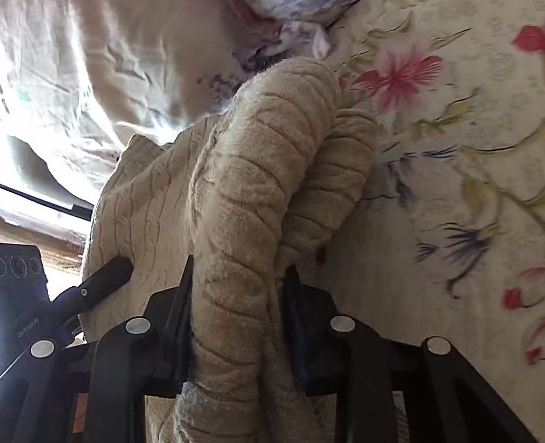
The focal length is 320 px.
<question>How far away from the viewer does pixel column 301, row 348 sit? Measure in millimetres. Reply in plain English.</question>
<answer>The camera sees pixel column 301, row 348 at a depth of 80 millimetres.</answer>
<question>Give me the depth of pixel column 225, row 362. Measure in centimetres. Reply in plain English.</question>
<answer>The distance between the lens and pixel column 225, row 362 is 8.1 centimetres.</answer>
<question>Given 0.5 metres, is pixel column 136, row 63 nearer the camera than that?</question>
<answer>yes</answer>
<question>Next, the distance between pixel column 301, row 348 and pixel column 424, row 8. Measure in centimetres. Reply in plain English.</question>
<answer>The distance of pixel column 301, row 348 from pixel column 424, row 8 is about 17.1 centimetres.</answer>
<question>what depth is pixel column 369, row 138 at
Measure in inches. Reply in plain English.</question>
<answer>The range from the camera to pixel column 369, row 138 is 4.9 inches.</answer>
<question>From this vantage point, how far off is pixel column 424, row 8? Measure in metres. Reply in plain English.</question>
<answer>From the lens, pixel column 424, row 8 is about 0.131 metres away.</answer>
